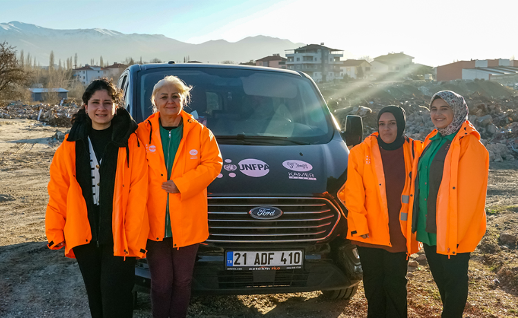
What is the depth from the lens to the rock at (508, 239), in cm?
551.2
